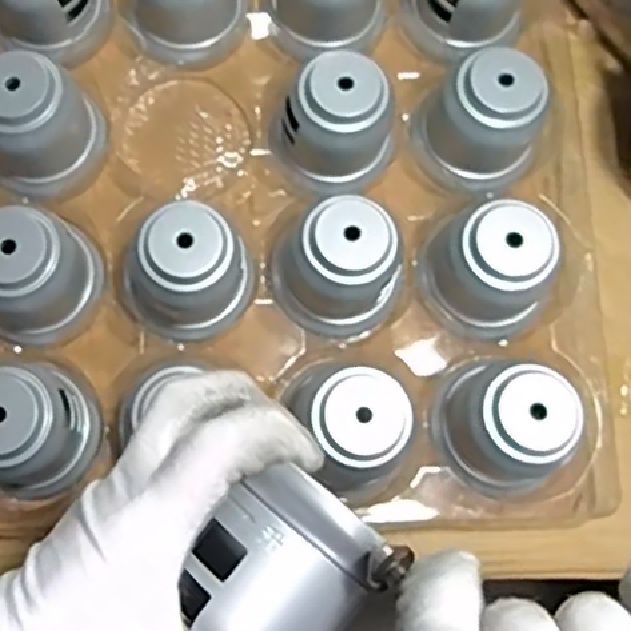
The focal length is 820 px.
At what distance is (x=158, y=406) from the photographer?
0.945ft

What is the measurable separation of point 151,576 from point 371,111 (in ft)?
1.185

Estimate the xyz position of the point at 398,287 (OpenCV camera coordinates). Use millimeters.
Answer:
(56, -19, 569)

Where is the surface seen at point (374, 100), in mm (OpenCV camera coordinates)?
(37, -139, 532)

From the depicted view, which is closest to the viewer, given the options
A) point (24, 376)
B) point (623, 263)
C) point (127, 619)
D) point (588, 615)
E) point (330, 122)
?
point (588, 615)

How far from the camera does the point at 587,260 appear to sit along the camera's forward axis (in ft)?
1.853

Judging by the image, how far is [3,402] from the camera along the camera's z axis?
1.529 ft

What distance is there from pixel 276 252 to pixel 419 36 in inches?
7.71

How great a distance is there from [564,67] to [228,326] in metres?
0.310

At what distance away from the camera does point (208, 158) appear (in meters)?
0.604

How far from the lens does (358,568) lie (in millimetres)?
265

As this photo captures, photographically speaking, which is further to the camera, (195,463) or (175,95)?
(175,95)

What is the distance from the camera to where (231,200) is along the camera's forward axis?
59.4 cm

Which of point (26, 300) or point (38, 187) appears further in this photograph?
point (38, 187)

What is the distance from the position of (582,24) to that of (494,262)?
250mm

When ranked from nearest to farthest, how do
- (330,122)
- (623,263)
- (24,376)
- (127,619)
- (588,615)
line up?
(588,615)
(127,619)
(24,376)
(330,122)
(623,263)

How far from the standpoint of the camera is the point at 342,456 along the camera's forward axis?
48.4 centimetres

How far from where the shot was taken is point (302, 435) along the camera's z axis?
0.270 metres

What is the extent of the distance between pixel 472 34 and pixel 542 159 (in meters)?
0.105

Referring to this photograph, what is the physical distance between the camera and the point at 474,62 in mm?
545

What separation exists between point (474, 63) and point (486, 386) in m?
0.211

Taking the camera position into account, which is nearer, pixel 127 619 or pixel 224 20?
pixel 127 619

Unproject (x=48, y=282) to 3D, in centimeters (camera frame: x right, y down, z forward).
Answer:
(-16.6, -2.1, 49.6)
